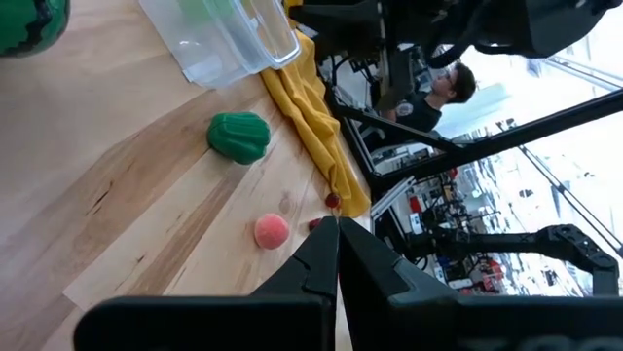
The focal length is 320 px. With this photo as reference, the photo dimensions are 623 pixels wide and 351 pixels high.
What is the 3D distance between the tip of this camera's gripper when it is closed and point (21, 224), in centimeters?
14.9

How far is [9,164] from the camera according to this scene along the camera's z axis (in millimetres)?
146

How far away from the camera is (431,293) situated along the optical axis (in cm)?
5.8

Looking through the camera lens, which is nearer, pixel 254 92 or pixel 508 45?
pixel 508 45

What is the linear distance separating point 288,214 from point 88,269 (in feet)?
0.785

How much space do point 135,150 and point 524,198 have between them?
4.293 metres

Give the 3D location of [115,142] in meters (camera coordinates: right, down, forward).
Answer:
(-0.128, -0.023, 0.201)

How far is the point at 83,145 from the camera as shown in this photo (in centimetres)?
18.1

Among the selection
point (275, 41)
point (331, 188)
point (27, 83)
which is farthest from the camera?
point (331, 188)

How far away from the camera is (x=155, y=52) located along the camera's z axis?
0.261 metres

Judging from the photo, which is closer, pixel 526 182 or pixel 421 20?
pixel 421 20

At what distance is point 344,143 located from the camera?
0.755 m

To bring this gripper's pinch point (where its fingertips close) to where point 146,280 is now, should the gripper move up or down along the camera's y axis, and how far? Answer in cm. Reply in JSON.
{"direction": "down", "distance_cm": 4.3}

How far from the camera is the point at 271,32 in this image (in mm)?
337

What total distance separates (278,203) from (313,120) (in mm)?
200

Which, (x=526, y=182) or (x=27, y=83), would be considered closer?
(x=27, y=83)

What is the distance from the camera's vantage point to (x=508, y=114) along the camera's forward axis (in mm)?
3527

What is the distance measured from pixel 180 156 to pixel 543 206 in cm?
428.2

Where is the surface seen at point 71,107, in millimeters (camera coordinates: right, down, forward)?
(-141, -41, 182)

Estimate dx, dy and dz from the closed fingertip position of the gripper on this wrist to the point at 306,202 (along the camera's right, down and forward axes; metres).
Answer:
(-0.021, 0.014, 0.338)

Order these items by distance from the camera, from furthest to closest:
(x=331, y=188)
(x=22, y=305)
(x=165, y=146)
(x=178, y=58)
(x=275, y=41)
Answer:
(x=331, y=188) → (x=275, y=41) → (x=178, y=58) → (x=165, y=146) → (x=22, y=305)

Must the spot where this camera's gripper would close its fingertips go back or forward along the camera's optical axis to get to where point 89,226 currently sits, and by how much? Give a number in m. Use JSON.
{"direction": "forward", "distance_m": 0.061}

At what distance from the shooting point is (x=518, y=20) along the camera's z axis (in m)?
0.248

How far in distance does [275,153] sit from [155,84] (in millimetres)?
183

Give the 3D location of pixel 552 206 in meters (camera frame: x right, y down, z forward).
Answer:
(2.683, 0.309, 3.508)

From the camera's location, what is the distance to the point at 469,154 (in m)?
0.731
